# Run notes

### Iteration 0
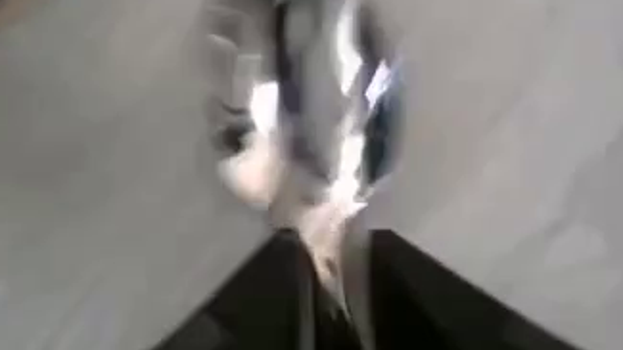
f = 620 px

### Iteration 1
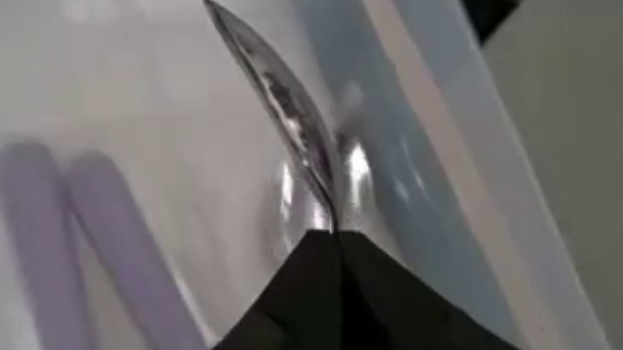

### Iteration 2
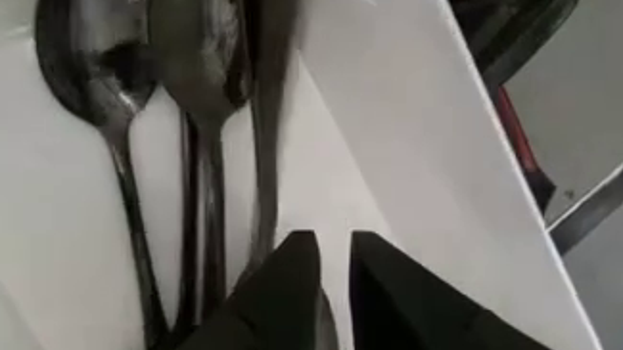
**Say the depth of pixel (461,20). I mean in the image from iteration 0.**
Pixel (461,20) has a depth from the camera of 104 millimeters.

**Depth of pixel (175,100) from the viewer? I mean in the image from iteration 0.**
The depth of pixel (175,100) is 96 millimeters.

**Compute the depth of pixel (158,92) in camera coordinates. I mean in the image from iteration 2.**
Seen from the camera, pixel (158,92) lies at a depth of 197 millimeters.

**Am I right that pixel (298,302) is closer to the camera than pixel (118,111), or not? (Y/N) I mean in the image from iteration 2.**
Y.

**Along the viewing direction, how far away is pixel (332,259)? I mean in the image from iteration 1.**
The camera sees pixel (332,259) at a depth of 93 millimeters.

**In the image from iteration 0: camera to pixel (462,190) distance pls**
The scene depth at pixel (462,190) is 99 millimeters.

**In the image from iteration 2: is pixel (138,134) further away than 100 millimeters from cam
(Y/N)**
Y.

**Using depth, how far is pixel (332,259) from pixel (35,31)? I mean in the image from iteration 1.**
From pixel (332,259) to pixel (35,31) it is 186 millimeters.

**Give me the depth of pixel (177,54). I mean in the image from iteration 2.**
The photo places pixel (177,54) at a depth of 186 millimeters.

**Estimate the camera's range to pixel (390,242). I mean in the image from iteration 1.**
Along the camera's viewing axis, pixel (390,242) is 227 millimeters out.

